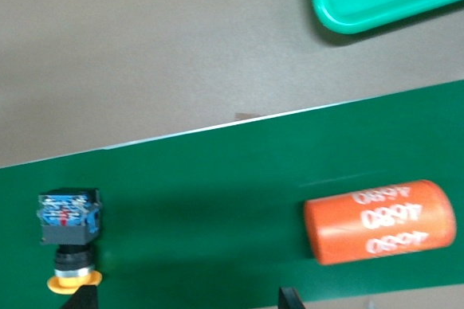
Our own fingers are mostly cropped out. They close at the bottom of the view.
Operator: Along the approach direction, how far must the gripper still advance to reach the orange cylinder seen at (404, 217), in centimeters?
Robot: 3.4 cm
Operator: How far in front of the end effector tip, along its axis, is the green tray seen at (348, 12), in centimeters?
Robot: 12.9 cm
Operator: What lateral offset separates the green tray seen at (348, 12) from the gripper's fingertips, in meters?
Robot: Right: 0.133 m
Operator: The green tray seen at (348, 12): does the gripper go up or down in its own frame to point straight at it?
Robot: Up
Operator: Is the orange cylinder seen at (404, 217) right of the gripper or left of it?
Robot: Right
